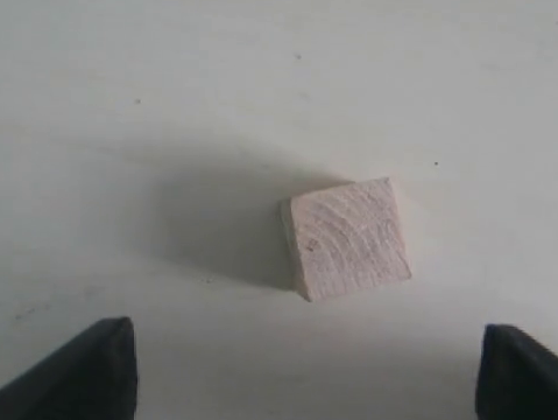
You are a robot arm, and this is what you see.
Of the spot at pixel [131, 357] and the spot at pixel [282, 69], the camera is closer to the spot at pixel [131, 357].
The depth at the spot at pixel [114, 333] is 4.3 inches.
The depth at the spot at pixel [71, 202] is 9.3 inches.
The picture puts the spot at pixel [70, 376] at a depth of 3.6 inches.
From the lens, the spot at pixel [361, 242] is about 8.1 inches away.
